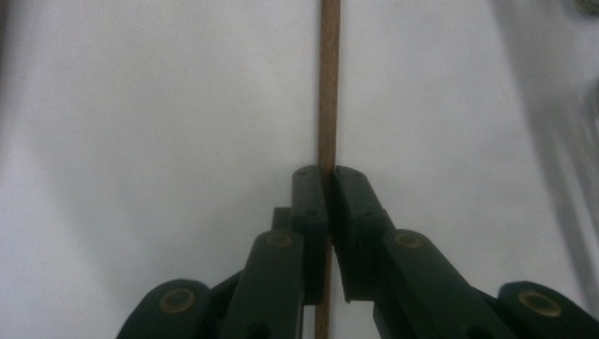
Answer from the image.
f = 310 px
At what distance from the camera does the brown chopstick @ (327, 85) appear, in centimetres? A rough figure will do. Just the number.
10
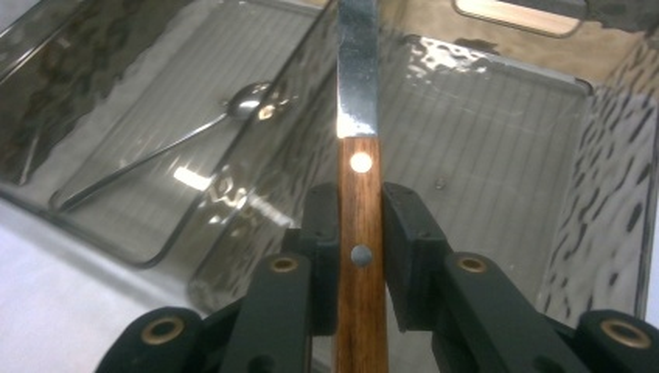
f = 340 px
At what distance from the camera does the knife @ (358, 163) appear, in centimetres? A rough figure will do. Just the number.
9
